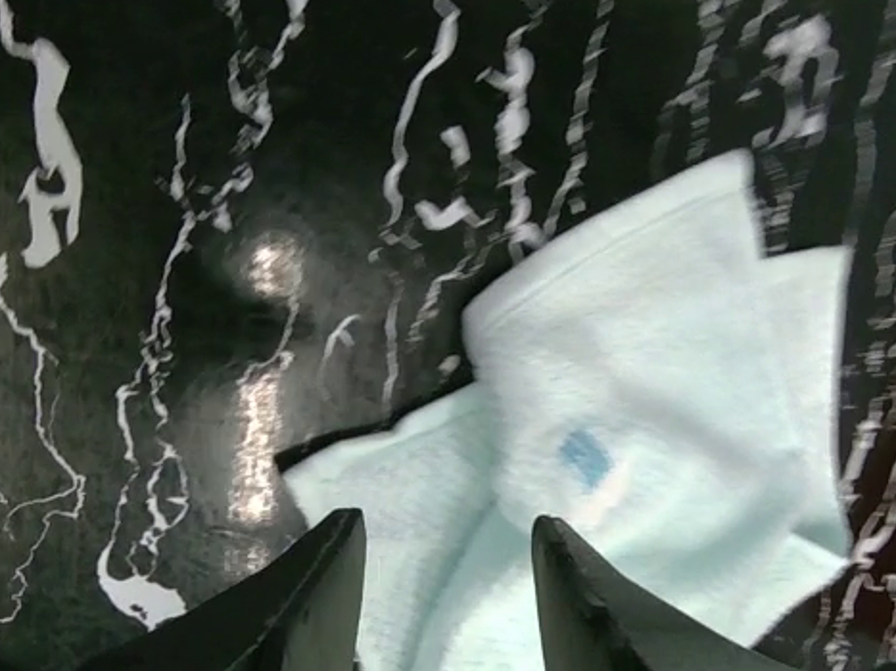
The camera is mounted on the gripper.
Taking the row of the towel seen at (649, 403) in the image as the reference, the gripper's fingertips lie below it.
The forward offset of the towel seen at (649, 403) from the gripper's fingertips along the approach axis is 10.4 centimeters.
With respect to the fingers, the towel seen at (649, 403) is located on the right.
